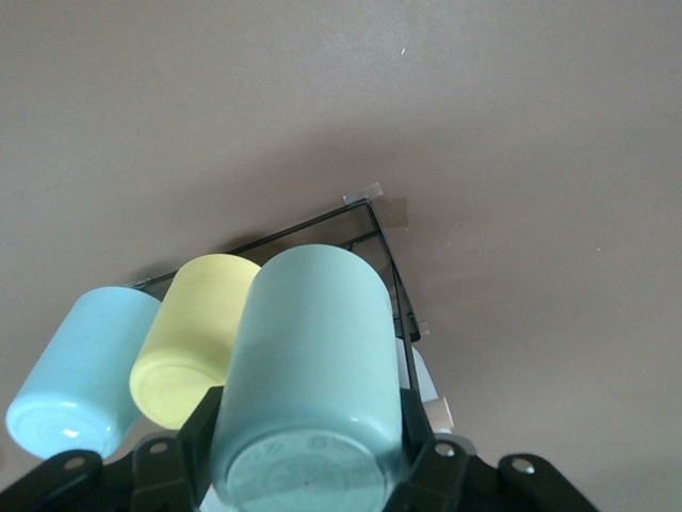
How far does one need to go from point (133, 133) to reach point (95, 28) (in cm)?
7.3

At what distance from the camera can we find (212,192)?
0.328 metres

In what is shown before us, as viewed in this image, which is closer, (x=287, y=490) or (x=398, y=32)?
(x=287, y=490)

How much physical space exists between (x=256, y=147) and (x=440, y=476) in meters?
0.269

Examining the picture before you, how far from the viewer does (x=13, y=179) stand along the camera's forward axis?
0.330 metres

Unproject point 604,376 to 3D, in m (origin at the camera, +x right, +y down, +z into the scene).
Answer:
(0.243, 0.110, 0.380)

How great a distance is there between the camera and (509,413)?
399 millimetres

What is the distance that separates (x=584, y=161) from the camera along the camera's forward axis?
0.309 meters

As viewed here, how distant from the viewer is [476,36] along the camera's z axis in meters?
0.281

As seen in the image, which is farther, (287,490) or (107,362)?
(107,362)

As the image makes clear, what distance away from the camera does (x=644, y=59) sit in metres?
0.283

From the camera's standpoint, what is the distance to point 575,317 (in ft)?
1.175

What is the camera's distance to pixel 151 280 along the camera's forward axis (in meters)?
0.358

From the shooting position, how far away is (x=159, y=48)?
0.291 m

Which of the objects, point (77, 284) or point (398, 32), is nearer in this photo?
point (398, 32)

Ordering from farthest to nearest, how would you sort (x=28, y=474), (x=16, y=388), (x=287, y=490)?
1. (x=16, y=388)
2. (x=287, y=490)
3. (x=28, y=474)

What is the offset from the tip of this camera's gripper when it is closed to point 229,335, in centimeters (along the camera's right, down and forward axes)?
(-4.8, -1.9, 5.0)

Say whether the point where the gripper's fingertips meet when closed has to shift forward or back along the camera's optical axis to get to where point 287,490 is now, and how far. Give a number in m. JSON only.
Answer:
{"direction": "back", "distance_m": 0.039}

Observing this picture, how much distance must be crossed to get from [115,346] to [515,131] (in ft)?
0.992

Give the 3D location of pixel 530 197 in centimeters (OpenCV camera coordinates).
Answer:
(14.6, -4.7, 32.1)

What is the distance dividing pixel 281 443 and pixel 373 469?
29 mm

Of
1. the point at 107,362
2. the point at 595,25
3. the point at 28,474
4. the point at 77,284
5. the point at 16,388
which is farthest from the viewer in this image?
the point at 16,388

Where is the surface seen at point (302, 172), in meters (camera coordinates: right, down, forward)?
(-0.032, -0.066, 0.320)

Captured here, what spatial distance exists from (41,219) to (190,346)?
237 millimetres

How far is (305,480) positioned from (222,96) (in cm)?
26.8

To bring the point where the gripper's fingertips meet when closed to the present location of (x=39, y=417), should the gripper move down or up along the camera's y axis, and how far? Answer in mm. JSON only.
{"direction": "down", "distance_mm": 23}

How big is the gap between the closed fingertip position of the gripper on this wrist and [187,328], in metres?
0.087
